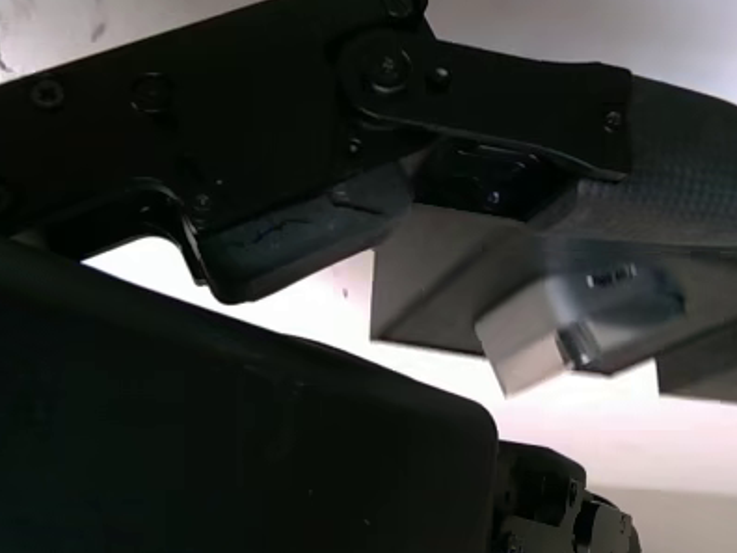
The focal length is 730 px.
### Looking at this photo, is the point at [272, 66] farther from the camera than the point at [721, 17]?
No.

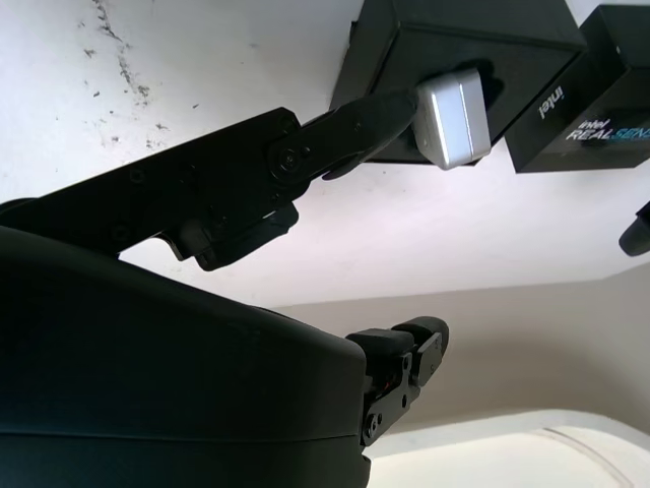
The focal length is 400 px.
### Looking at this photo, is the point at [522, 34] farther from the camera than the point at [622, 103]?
No.

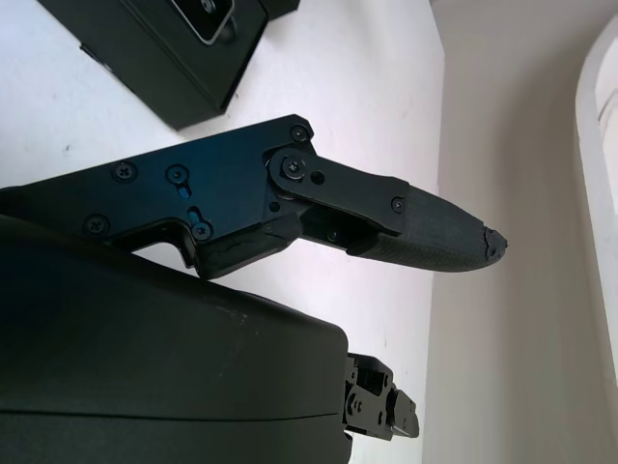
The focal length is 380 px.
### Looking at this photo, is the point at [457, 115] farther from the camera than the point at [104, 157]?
Yes.

